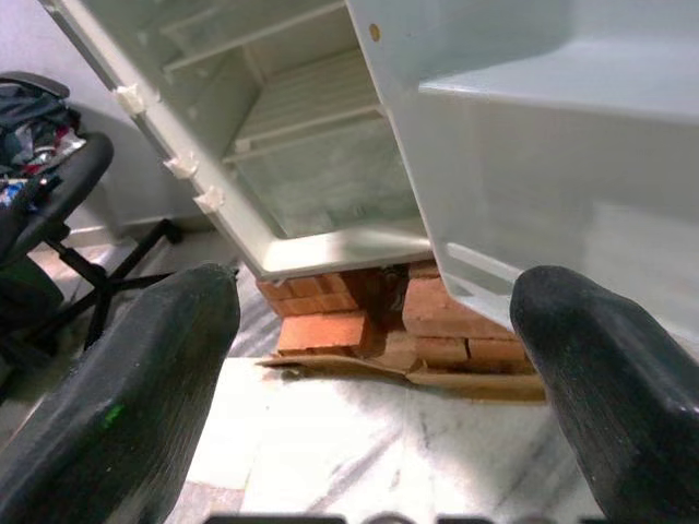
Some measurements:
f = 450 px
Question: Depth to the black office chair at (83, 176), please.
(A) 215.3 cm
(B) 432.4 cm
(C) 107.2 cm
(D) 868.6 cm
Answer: (C) 107.2 cm

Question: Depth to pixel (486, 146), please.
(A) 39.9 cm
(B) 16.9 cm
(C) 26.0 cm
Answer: (A) 39.9 cm

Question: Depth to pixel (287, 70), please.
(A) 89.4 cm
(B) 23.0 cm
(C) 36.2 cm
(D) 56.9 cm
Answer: (A) 89.4 cm

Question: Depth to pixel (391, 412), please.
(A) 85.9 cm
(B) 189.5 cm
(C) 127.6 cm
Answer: (A) 85.9 cm

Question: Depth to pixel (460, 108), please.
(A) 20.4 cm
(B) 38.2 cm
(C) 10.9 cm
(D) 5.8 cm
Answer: (B) 38.2 cm

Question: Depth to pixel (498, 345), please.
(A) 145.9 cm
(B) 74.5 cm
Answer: (B) 74.5 cm

